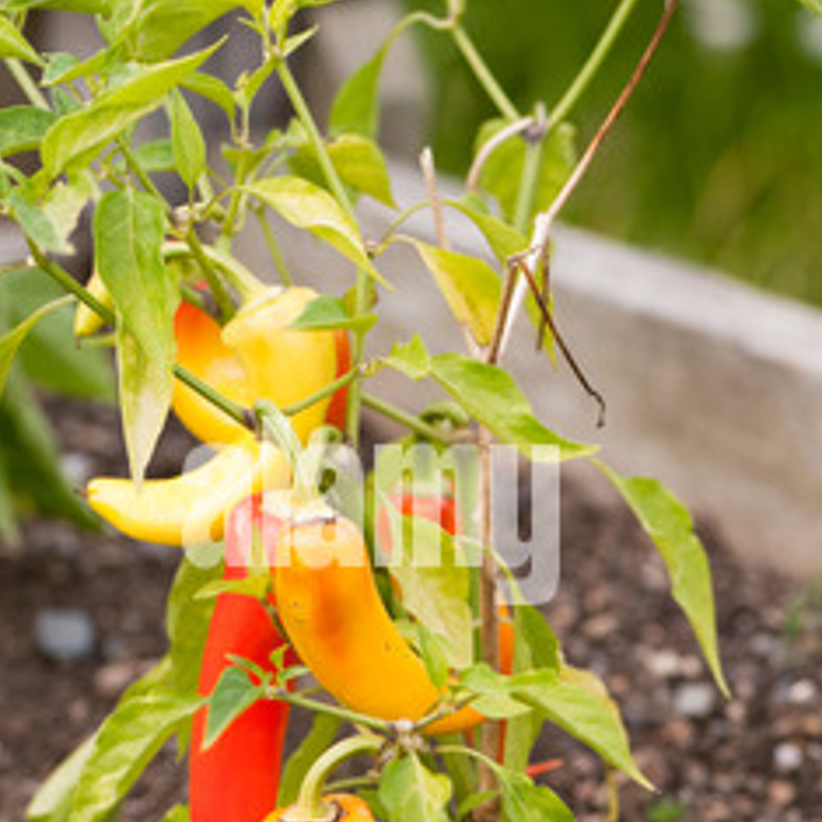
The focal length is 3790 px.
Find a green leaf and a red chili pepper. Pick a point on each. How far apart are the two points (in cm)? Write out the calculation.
Green leaf: at (138, 313), depth ≈ 90.7 cm
Red chili pepper: at (236, 750), depth ≈ 100.1 cm
Offset in the image plane ≈ 11.1 cm
Depth offset = 100.1 - 90.7 = 9.4 cm
Total distance = sqrt(offset in the image plane^2 + depth offset^2) = sqrt(11.1^2 + 9.4^2) = 14.5 cm
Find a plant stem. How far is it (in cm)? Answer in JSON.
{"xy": [624, 8], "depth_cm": 100.8}
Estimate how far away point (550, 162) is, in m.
1.066
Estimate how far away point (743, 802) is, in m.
1.284
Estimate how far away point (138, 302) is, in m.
0.907
